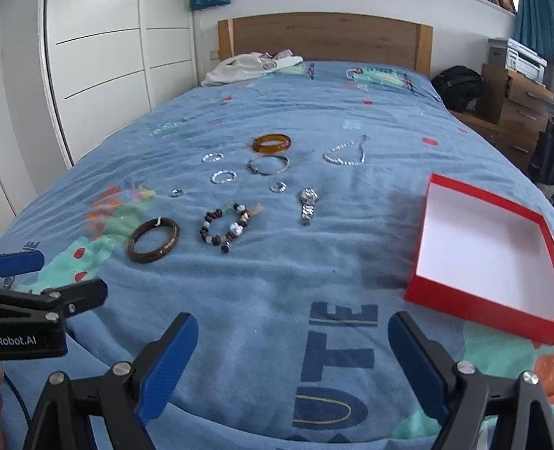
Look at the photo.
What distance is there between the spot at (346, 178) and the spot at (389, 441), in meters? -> 0.339 meters.
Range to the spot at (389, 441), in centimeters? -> 12.7 centimeters.
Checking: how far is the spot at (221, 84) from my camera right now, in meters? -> 1.333 meters.
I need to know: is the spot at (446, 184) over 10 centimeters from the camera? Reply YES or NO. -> YES.
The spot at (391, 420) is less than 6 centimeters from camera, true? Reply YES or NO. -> NO.
